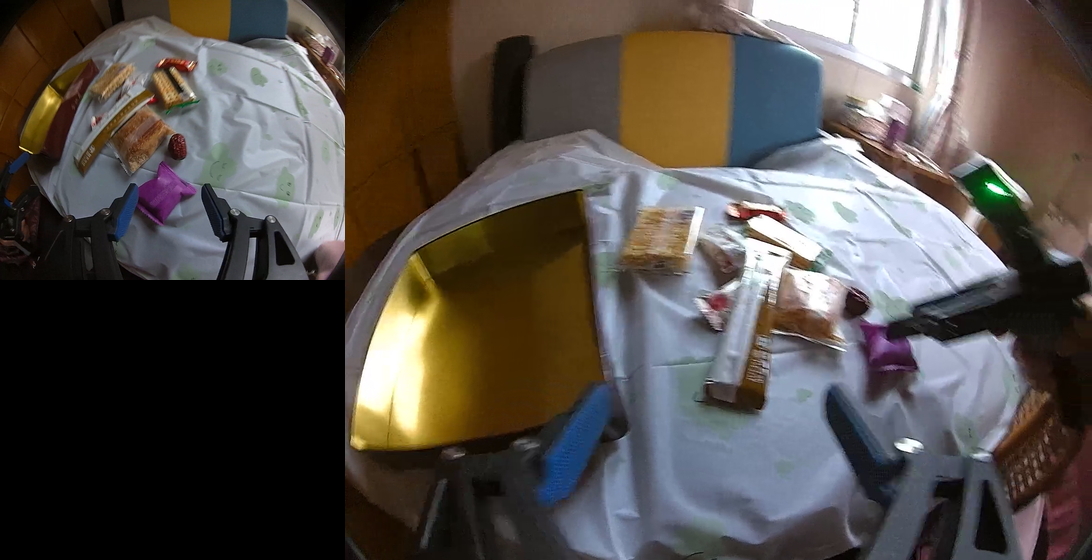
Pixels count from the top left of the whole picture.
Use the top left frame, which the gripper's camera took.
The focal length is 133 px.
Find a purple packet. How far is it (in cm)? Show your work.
Position in the image: (165, 197)
Opposite edges: (147, 181), (175, 206)
Size in the image = sqrt((175 - 147)^2 + (206 - 181)^2) = 38 px
Actual size: about 4.2 cm
Depth = focal length * actual size / size in the image = 133 * 4.2 / 38 = 14.7 cm
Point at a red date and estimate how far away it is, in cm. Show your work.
Position in the image: (177, 146)
Opposite edges: (177, 133), (177, 160)
Size in the image = 160 - 133 = 27 px
Actual size: about 3.4 cm
Depth = focal length * actual size / size in the image = 133 * 3.4 / 27 = 16.7 cm
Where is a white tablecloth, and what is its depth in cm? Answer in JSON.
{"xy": [248, 112], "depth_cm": 18.6}
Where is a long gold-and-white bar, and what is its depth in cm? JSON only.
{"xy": [114, 127], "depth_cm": 18.5}
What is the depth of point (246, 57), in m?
0.233
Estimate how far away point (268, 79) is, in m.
0.203
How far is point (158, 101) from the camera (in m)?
0.214
